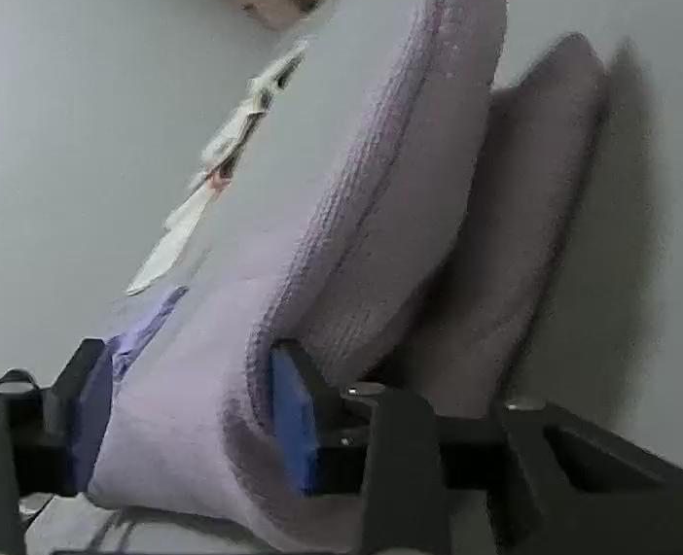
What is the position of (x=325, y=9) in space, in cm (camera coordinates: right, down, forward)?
(-2.4, -60.2, 156.6)

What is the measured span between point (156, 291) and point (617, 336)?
1179 mm

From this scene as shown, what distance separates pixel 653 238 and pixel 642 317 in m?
0.028

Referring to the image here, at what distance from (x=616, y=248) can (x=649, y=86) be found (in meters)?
0.075

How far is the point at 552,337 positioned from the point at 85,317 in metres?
2.039

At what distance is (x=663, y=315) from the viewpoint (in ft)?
0.621

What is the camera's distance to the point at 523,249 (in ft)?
0.822

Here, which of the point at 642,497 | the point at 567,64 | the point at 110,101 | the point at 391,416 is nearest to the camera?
the point at 642,497

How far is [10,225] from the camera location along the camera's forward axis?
2.046 metres

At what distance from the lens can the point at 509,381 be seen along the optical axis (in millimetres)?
239

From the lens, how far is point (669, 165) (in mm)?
222

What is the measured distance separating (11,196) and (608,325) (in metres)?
2.165

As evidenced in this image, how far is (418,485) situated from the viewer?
7.8cm

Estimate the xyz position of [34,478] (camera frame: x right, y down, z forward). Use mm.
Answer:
(-40, 28, 89)

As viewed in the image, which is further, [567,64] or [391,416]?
[567,64]

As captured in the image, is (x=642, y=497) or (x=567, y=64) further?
(x=567, y=64)

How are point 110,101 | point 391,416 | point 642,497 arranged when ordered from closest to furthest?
1. point 642,497
2. point 391,416
3. point 110,101

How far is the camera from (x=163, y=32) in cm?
244.7

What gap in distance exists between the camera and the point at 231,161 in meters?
1.408

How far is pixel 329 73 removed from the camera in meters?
1.023

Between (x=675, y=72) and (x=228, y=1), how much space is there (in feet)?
8.631

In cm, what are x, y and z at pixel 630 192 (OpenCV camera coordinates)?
(10.1, -2.6, 23.6)

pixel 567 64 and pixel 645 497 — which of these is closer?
pixel 645 497
